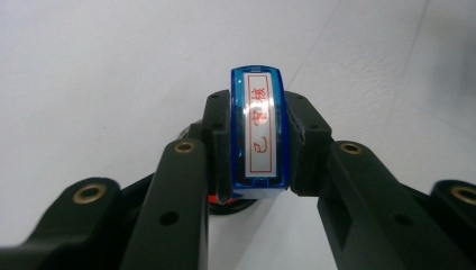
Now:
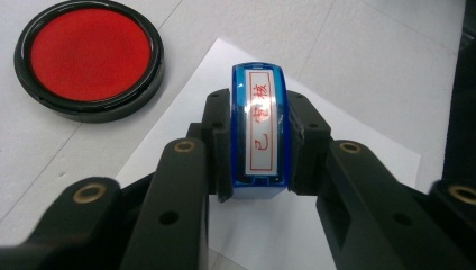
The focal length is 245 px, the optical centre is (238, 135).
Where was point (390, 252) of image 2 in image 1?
on the gripper
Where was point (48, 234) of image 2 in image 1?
on the gripper
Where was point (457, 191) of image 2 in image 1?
on the gripper
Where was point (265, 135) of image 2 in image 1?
moved
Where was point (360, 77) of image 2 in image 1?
[419, 176]
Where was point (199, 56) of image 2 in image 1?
hidden
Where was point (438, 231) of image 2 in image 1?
on the gripper
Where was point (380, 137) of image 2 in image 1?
hidden
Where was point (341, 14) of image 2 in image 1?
[399, 117]
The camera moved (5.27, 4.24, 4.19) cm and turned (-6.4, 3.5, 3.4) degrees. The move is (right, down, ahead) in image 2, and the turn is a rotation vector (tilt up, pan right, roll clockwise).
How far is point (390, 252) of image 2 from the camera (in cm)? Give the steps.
In image 1: it moves with the camera, so can't triangulate
Estimated depth ~ 4.6 cm
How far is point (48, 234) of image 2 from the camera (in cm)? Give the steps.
In image 1: it moves with the camera, so can't triangulate
Estimated depth ~ 4.6 cm
